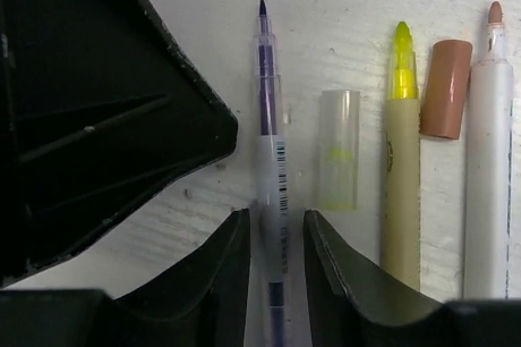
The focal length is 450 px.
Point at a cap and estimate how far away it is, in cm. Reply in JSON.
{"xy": [447, 77], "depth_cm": 13.7}
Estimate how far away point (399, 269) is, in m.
0.141
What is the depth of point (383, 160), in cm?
14.7
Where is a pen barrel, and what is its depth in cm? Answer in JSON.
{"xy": [400, 245], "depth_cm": 14.1}
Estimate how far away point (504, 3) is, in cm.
14.3
